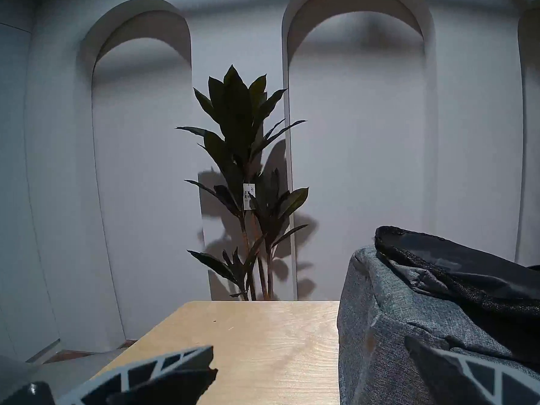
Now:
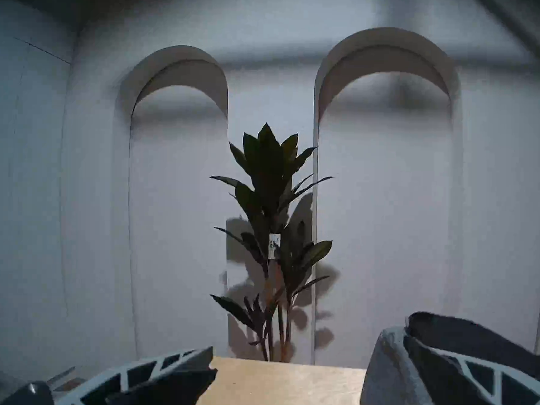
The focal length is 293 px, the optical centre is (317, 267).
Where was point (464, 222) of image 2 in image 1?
[440, 165]
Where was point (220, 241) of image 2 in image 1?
[193, 195]
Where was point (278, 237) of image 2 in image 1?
[252, 186]
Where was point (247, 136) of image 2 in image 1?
[212, 81]
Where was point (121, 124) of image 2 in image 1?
[82, 85]
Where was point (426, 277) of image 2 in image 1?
[404, 222]
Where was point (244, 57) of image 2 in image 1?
[206, 3]
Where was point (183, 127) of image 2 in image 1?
[146, 80]
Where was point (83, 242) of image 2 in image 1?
[54, 210]
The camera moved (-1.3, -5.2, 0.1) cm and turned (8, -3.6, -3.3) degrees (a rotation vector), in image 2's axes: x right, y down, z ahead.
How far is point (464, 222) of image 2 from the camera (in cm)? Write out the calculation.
Same point in image 1: (440, 165)
Lens distortion: small
Corrected for the turn = (440, 165) rotated by (-8, 3.6, 3.3) degrees = (462, 214)
Parallax in y = 214 - 222 = -8 px, too small to triangulate
Estimated depth: about 152.6 cm
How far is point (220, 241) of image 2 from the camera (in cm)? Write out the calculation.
Same point in image 1: (193, 195)
Lens distortion: small
Corrected for the turn = (193, 195) rotated by (-8, 3.6, 3.3) degrees = (220, 232)
Parallax in y = 232 - 241 = -9 px, too small to triangulate
Estimated depth: about 183.6 cm
